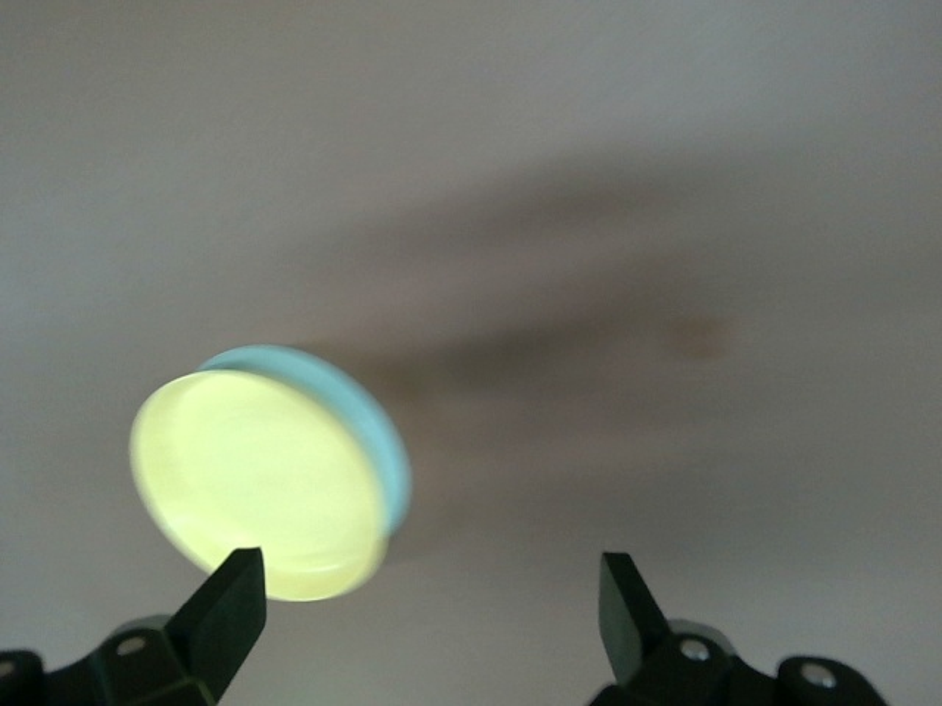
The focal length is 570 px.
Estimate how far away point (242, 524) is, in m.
0.411
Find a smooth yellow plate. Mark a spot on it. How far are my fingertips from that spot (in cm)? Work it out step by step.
Where the fingertips would meet: at (437, 562), depth ≈ 16.4 cm
Smooth yellow plate: at (240, 462), depth ≈ 39.2 cm
Forward = object depth - fingertip depth = 39.2 - 16.4 = 22.8 cm
Right of the fingertips ≈ -15.1 cm
Down from the fingertips ≈ 1.5 cm
Straight-line distance = √(forward² + right² + down²) = √(22.8² + (-15.1)² + 1.5²) = 27.4 cm
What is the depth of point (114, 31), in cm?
32.5
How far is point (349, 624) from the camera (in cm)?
47.0
